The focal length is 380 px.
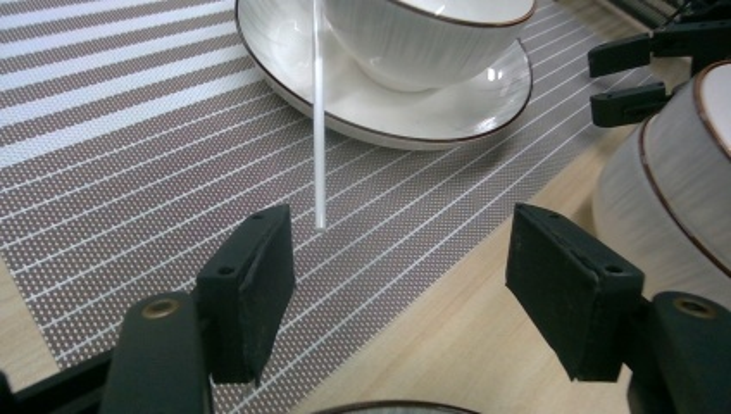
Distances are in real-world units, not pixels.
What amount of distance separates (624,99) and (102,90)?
0.30 metres

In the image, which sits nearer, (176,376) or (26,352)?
(176,376)

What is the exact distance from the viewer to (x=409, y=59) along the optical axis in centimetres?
17.8

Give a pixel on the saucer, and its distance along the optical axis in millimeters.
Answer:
(449, 121), 225 millimeters

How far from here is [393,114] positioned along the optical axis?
0.22 metres

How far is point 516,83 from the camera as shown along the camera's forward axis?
0.23m

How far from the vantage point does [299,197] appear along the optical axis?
0.18 meters

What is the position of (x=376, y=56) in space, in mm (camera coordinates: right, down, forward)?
(5, -74, 183)

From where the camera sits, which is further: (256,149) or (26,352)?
(256,149)

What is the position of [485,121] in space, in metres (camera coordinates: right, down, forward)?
(0.069, -0.049, 0.214)

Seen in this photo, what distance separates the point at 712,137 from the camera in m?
0.13

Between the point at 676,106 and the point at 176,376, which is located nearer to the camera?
the point at 176,376

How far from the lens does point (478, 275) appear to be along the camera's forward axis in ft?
0.60

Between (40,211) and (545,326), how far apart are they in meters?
0.19

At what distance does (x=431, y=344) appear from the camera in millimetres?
160

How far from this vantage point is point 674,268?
147mm

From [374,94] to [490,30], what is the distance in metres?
0.08

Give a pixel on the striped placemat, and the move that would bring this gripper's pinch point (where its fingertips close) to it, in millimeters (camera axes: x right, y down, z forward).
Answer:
[130,130], offset (-125, -45, 69)

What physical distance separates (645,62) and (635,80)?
0.05 meters
